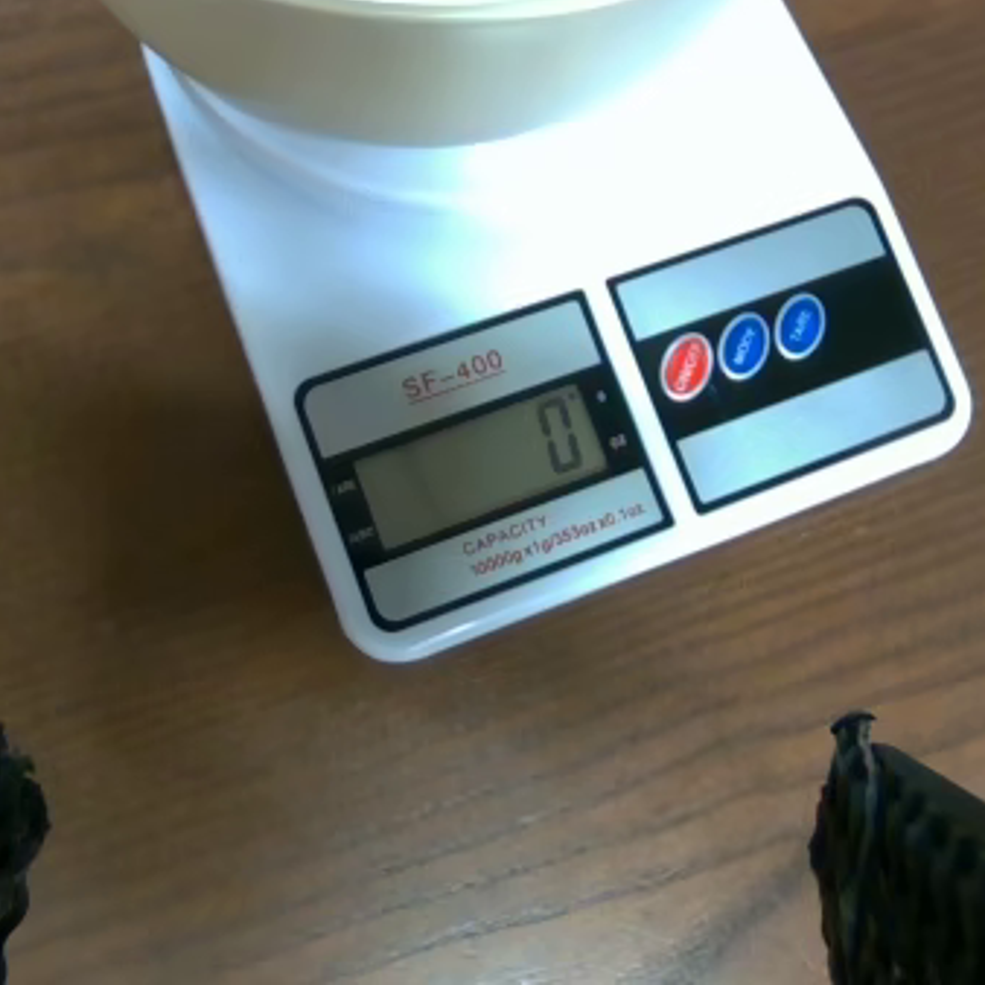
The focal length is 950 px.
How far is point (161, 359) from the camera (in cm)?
22.1
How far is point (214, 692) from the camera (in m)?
0.203
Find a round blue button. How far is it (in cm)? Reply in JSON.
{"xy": [799, 316], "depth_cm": 21.3}
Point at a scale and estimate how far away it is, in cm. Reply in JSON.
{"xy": [593, 333], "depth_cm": 20.8}
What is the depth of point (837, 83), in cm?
25.2
